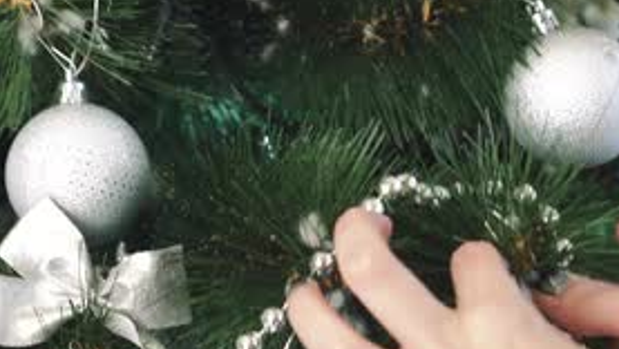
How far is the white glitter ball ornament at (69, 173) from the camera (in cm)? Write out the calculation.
Endpoints: (4, 168), (151, 168)
Physical size: about 7.0 cm
Size in the image = 151 - 4 = 147 px
Focal length: about 1190 px
Depth = focal length * physical size / size in the image = 1190 * 7.0 / 147 = 56.7 cm
